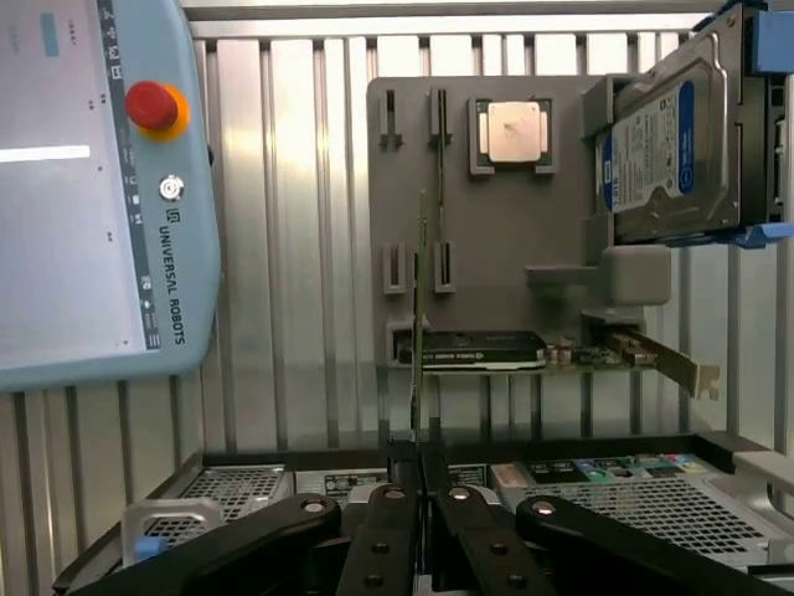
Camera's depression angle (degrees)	87
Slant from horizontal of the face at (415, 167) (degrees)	1
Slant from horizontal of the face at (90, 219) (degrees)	4
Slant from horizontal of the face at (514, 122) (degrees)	2
